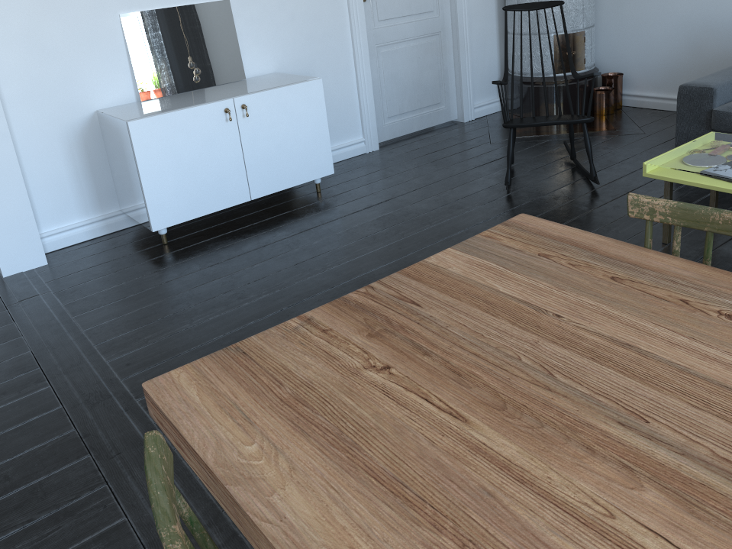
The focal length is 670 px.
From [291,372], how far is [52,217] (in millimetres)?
3150

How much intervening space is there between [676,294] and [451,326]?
0.44 meters

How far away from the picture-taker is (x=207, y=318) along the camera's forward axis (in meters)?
2.94

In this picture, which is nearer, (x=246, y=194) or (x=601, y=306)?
(x=601, y=306)

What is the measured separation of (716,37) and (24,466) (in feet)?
16.3

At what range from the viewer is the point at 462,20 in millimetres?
5209

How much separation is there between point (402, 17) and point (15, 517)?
13.6ft

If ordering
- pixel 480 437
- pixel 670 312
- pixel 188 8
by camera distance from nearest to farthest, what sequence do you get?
pixel 480 437 < pixel 670 312 < pixel 188 8

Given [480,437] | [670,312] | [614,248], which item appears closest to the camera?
[480,437]

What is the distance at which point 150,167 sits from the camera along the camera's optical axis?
3520 mm

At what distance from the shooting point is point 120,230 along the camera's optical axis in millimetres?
4077

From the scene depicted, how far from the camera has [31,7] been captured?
3.43 meters

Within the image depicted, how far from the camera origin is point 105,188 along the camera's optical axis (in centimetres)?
396

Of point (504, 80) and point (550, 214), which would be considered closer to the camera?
point (550, 214)

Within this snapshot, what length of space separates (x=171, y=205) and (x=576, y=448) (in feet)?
10.1

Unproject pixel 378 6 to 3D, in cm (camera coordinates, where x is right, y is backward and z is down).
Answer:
(10, -479, -198)

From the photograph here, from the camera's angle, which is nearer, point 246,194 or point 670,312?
point 670,312

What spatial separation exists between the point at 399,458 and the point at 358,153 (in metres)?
4.17

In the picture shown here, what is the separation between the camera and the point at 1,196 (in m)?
3.46

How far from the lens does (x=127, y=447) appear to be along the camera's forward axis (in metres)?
2.22

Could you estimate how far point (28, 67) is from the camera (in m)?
3.51

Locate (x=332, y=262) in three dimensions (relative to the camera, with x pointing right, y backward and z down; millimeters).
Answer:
(-165, -3321, -62)

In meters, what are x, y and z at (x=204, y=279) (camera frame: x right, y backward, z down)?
(-0.79, -3.31, 0.02)
